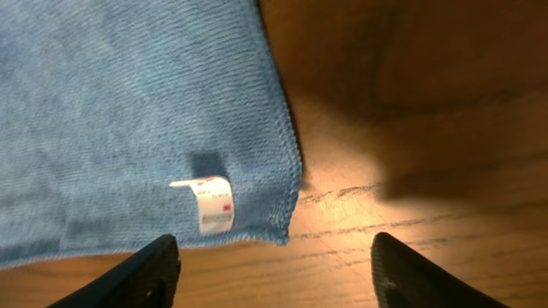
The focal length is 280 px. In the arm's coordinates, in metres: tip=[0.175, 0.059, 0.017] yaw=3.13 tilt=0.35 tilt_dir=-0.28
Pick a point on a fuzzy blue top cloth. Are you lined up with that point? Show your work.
Fuzzy blue top cloth: at (143, 107)
Spot straight below the gripper: (286, 225)
Error right in the picture ≈ -0.077 m
Error up in the picture ≈ 0.040 m
Picture right, in the arm's axes = (cos(yaw), sin(yaw)) = (cos(3.13), sin(3.13)) = (-1.000, 0.012)
Picture up, in the arm's axes = (-sin(yaw), cos(yaw)) = (-0.012, -1.000)
Move = error right × picture right + error up × picture up = -0.077 × (-1.000, 0.012) + 0.040 × (-0.012, -1.000) = (0.077, -0.041) m
Goal = tip + move = (0.175, 0.059) + (0.077, -0.041) = (0.252, 0.018) m
Distance to move = √(0.077² + (-0.041)²) = 0.087 m
Lined up (within 0.02 m)? 0.087 ≥ 0.02, so no
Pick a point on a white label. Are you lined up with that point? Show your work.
White label: at (210, 187)
Spot straight below the gripper: (286, 225)
Error right in the picture ≈ -0.040 m
Error up in the picture ≈ 0.006 m
Picture right, in the arm's axes = (cos(yaw), sin(yaw)) = (cos(3.13), sin(3.13)) = (-1.000, 0.012)
Picture up, in the arm's axes = (-sin(yaw), cos(yaw)) = (-0.012, -1.000)
Move = error right × picture right + error up × picture up = -0.040 × (-1.000, 0.012) + 0.006 × (-0.012, -1.000) = (0.040, -0.006) m
Goal = tip + move = (0.175, 0.059) + (0.040, -0.006) = (0.215, 0.053) m
Distance to move = √(0.040² + (-0.006)²) = 0.040 m
Lined up (within 0.02 m)? 0.040 ≥ 0.02, so no
